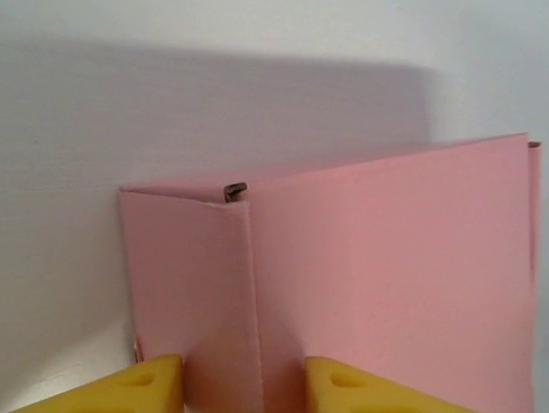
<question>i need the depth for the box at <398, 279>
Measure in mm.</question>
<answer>121 millimeters.</answer>
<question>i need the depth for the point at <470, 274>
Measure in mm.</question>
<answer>155 millimeters.</answer>
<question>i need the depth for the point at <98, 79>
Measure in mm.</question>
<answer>100 millimeters.</answer>
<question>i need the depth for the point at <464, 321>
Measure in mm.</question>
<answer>153 millimeters.</answer>
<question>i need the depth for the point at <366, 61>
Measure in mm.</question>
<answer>179 millimeters.</answer>
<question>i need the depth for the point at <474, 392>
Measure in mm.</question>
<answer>161 millimeters.</answer>
